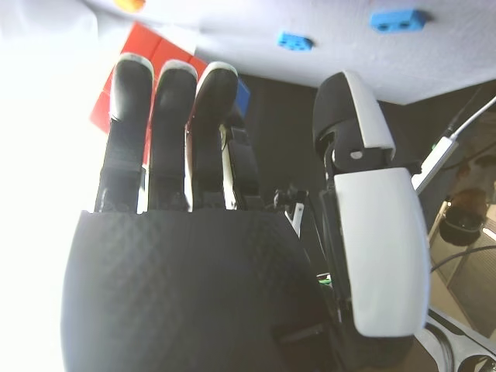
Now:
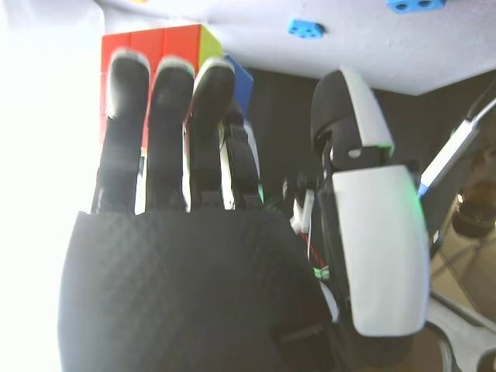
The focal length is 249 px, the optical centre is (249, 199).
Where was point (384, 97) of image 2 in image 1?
hidden
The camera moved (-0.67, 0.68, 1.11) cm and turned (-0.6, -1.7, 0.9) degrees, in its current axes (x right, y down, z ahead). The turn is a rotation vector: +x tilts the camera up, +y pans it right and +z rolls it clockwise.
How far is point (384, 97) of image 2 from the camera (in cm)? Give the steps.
In image 1: hidden, so can't triangulate
Depth: about 82.4 cm
